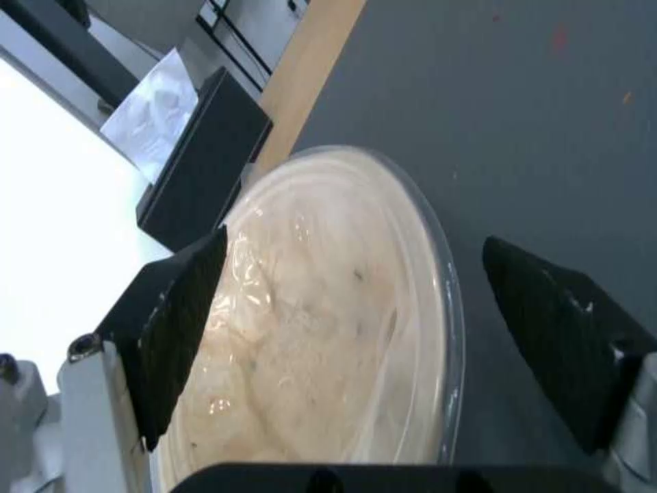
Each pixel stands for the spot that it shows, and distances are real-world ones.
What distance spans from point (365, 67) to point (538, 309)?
0.30 m

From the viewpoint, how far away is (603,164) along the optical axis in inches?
5.72

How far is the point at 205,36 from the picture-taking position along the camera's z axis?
254.2cm

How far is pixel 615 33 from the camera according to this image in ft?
0.54

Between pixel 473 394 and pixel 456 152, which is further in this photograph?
pixel 456 152

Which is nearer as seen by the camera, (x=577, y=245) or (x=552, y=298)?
(x=552, y=298)

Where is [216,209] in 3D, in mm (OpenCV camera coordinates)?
(-157, -41, 472)

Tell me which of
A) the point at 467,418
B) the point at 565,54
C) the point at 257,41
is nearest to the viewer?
the point at 467,418

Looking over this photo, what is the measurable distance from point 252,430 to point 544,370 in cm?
13.9

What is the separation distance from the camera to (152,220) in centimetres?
43.5

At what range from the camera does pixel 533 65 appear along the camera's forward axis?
19.3cm

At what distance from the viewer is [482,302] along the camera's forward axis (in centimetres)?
16.0

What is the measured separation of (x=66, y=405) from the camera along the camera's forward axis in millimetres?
64

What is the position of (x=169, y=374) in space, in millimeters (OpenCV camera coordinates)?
(-42, 25, 88)

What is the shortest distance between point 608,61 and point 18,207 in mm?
700

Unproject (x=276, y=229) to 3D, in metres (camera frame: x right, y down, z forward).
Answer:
(-0.032, -0.008, 0.211)

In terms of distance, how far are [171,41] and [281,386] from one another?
6.215 feet

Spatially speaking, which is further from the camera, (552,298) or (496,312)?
(496,312)

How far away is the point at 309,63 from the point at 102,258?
0.43 meters

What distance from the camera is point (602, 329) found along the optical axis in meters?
0.07

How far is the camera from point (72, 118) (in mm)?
520

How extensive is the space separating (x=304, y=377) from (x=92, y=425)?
4.89 inches

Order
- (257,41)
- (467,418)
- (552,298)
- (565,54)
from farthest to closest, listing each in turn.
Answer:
1. (257,41)
2. (565,54)
3. (467,418)
4. (552,298)
